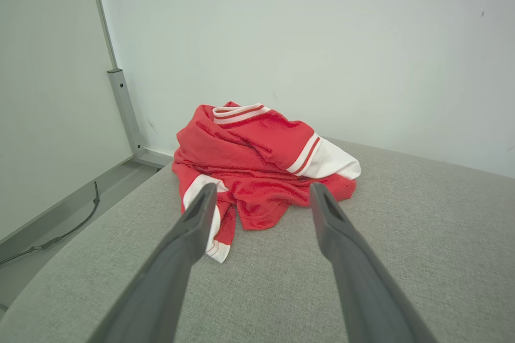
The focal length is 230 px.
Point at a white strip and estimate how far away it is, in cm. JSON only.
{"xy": [292, 169], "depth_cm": 24.4}
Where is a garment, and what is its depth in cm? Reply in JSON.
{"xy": [258, 153], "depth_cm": 25.4}
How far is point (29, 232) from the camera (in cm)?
61.9
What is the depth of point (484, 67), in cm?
44.1
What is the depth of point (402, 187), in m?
0.307
